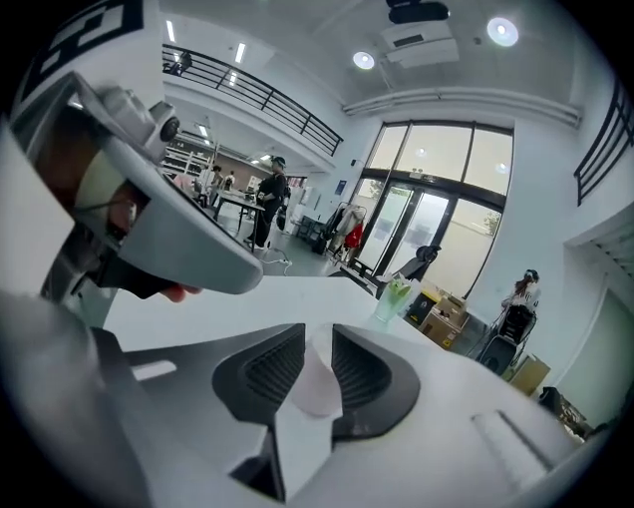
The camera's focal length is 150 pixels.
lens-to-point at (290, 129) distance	3.2 meters
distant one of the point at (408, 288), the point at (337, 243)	the point at (337, 243)
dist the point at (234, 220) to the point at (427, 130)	5.4 meters
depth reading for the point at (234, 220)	3.5 meters
